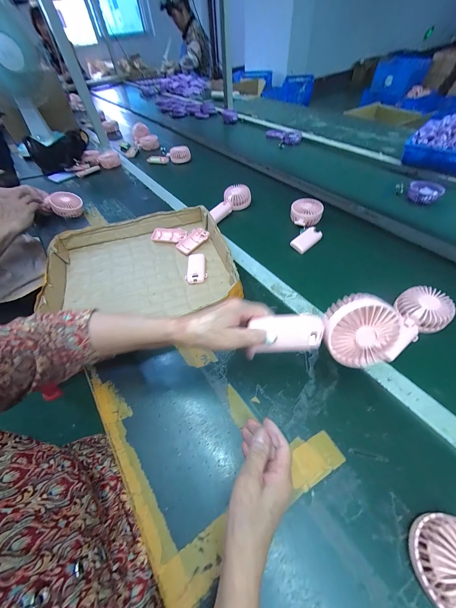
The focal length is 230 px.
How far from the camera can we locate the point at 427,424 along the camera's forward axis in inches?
13.21

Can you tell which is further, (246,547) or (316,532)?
(316,532)

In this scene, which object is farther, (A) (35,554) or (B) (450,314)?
(B) (450,314)

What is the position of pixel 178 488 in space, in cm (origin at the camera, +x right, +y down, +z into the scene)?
(-6.8, 25.1, 30.7)

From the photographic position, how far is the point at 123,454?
0.336 metres

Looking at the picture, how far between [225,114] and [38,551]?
6.455ft

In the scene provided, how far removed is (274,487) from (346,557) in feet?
0.472

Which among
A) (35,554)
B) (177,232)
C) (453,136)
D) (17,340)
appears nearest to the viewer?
(35,554)

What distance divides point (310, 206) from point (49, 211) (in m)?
0.840

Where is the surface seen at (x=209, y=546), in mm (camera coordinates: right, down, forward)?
(-22, 292, 272)

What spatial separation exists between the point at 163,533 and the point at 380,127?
5.901 feet

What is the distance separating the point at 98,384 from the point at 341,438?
1.340ft

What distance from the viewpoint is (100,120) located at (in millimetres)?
1673

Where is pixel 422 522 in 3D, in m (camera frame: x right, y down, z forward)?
(0.229, 0.257, 0.265)

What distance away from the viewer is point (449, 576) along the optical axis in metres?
0.223

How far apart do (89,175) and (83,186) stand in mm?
95

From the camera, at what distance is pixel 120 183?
3.142 ft

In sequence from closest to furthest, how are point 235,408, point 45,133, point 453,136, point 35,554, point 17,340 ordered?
point 35,554 → point 17,340 → point 235,408 → point 453,136 → point 45,133

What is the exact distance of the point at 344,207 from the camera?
72.3cm

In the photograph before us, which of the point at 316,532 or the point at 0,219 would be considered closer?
the point at 316,532

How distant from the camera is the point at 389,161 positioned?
3.002 ft

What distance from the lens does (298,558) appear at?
26.5cm

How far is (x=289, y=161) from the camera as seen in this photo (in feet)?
3.750
